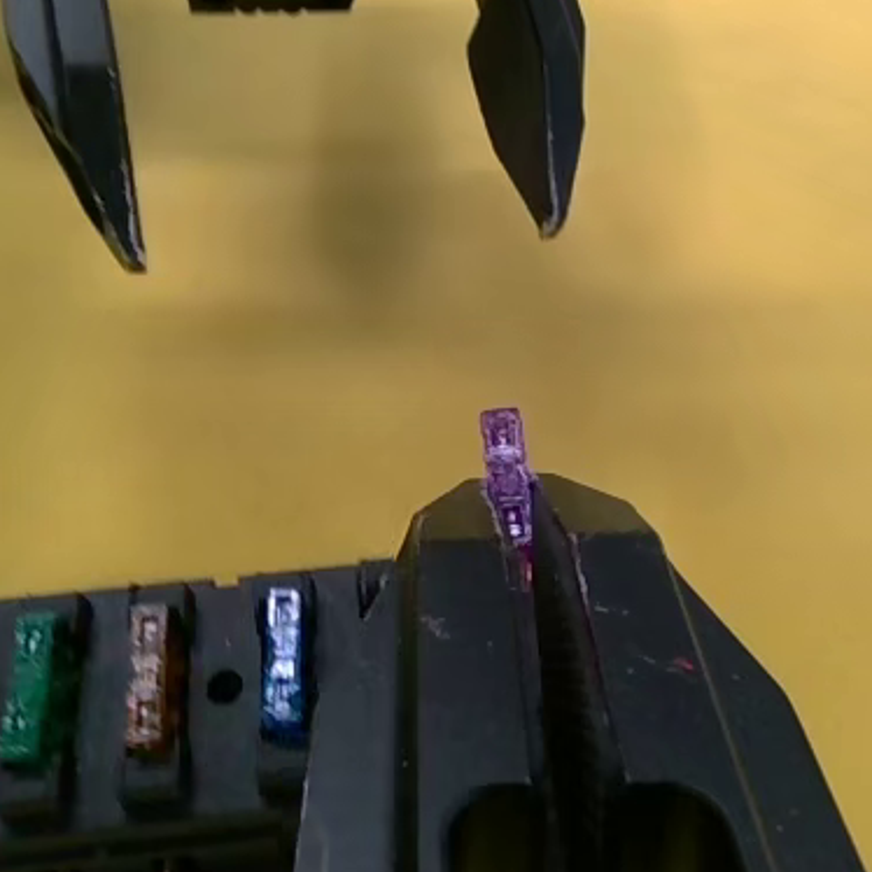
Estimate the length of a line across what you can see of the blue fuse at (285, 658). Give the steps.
Real size ≈ 2.2 cm
Edges: (285, 588), (285, 742)
Size in pixels = 742 − 588 = 154 px
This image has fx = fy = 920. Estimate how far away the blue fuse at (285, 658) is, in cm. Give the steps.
Distance from the camera = focal length × real size / size in pixels = 920 × 2.2 / 154 = 13.1 cm
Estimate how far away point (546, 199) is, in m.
0.169
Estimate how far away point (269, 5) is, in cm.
20.0
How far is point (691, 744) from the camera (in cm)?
6.1
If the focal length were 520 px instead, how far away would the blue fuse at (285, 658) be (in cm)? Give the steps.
Distance from the camera = focal length × real size / size in pixels = 520 × 2.2 / 154 = 7.4 cm
